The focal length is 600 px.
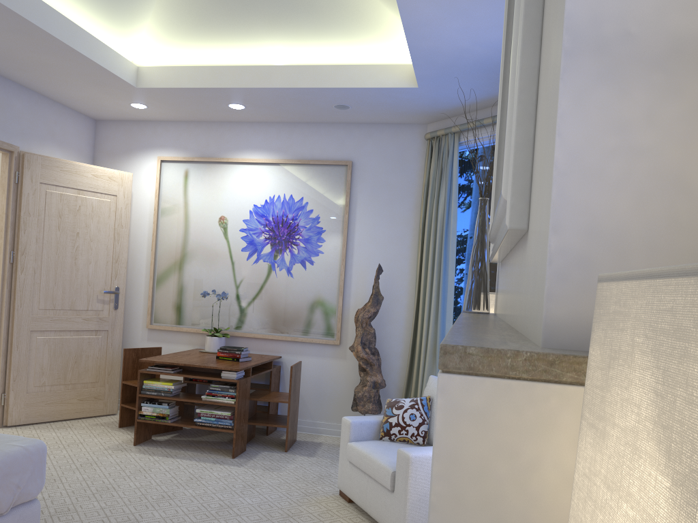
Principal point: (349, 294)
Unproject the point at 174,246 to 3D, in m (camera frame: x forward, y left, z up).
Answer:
(5.09, 1.47, 0.40)

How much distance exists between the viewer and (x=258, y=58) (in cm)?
418

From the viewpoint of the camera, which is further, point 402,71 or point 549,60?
point 402,71

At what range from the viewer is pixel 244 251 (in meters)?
4.97

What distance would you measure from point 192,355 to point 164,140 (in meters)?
1.90

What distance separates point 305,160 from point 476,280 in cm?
331

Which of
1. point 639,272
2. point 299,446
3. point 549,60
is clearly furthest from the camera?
point 299,446

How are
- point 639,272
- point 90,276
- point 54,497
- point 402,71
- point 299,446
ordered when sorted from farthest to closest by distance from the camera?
point 90,276, point 299,446, point 402,71, point 54,497, point 639,272

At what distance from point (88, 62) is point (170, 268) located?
1799 millimetres

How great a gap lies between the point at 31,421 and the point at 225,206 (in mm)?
2210

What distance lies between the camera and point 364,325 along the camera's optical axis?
4.55 m

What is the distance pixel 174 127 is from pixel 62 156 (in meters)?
0.92

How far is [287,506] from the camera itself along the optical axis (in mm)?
3213

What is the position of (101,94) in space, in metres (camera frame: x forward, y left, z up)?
(4.49, 1.84, 1.48)

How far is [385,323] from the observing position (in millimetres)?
4740

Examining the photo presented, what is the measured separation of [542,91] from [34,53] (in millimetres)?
3854

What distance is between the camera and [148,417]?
4.15 metres

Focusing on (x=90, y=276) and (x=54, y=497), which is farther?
(x=90, y=276)

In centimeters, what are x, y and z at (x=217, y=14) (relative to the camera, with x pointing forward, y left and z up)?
(394, 86, 182)

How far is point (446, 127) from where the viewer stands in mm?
4509

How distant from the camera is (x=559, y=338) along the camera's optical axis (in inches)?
24.4

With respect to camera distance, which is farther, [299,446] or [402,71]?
[299,446]

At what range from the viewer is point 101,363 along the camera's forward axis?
4922 mm
